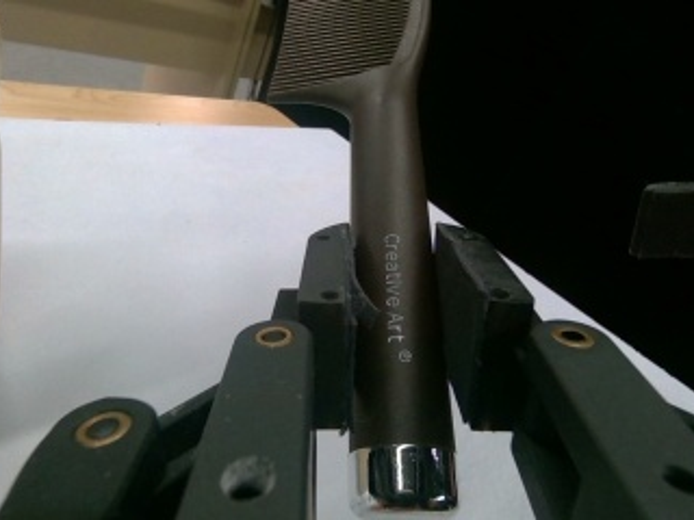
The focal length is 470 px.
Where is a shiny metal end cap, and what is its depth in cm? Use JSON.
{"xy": [404, 473], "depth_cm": 7.4}
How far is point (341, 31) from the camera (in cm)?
15.1
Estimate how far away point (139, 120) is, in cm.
39.3
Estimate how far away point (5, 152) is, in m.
0.253
